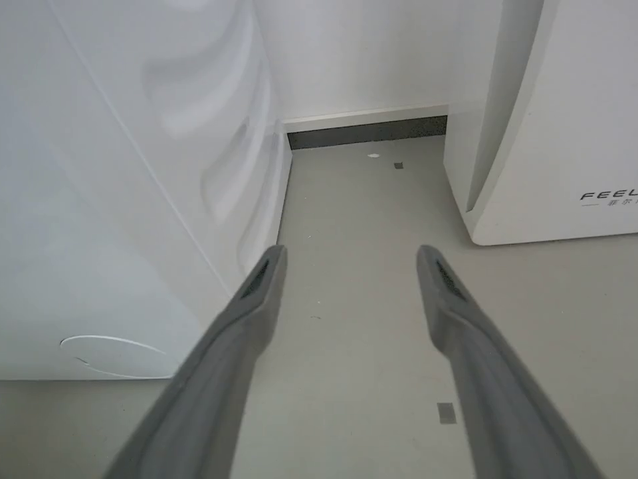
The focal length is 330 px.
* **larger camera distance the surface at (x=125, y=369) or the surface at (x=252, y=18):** surface at (x=252, y=18)
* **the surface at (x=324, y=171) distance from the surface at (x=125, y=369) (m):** 0.48
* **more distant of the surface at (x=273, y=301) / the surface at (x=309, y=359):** surface at (x=309, y=359)
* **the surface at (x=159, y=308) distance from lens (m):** 0.27
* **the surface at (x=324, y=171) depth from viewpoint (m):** 0.68
